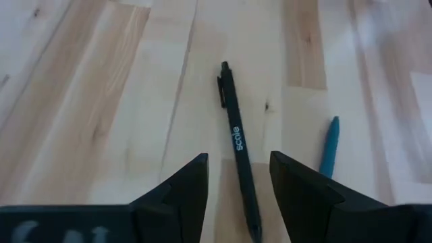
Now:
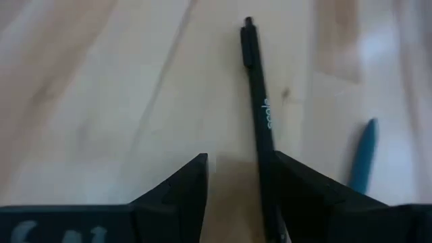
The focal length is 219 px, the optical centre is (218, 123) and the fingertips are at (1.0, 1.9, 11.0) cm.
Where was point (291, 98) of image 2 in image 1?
[270, 109]
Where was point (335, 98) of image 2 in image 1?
[306, 104]
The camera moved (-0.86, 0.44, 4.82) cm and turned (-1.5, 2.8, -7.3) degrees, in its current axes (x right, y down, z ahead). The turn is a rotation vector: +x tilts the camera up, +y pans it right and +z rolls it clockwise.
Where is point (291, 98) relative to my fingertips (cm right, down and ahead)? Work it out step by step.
Match in image 1: (270, 109)
Lens distortion: small
Without the rotation = (270, 109) rotated by (1.5, -2.8, 7.3) degrees = (261, 109)
Shift in x = 261 - 291 = -30 px
Pixels from centre = 261 - 218 = 43 px
Depth = (focal length * move right - pixels from centre * move ahead) / shift = (219 * (-0.86) - 43 * 4.82) / (-30) = (-188.34 - 207.26) / (-30) = -395.6 / (-30) = 13.2 cm
Right of the camera = (x - centre x) * depth / focal length = (291 - 218) * 13.2 / 219 = 4.4 cm
Down from the camera = (y - centre y) * depth / focal length = (98 - 123) * 13.2 / 219 = -1.5 cm
From the fingertips = (right, down, depth) - fingertips = (4.4, -1.5, 13.2) - (1.0, 1.9, 11.0) = (3.4, -3.4, 2.2) cm
Is that point where the fingertips would close? no
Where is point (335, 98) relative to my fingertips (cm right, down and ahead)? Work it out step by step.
Match in image 1: (306, 104)
Lens distortion: small
Without the rotation = (306, 104) rotated by (1.5, -2.8, 7.3) degrees = (296, 109)
Shift in x = 296 - 335 = -39 px
Pixels from centre = 296 - 218 = 78 px
Depth = (focal length * move right - pixels from centre * move ahead) / shift = (219 * (-0.86) - 78 * 4.82) / (-39) = (-188.34 - 375.96) / (-39) = -564.3 / (-39) = 14.5 cm
Right of the camera = (x - centre x) * depth / focal length = (335 - 218) * 14.5 / 219 = 7.7 cm
Down from the camera = (y - centre y) * depth / focal length = (98 - 123) * 14.5 / 219 = -1.7 cm
From the fingertips = (right, down, depth) - fingertips = (7.7, -1.7, 14.5) - (1.0, 1.9, 11.0) = (6.7, -3.6, 3.5) cm
Is that point where the fingertips would close? no
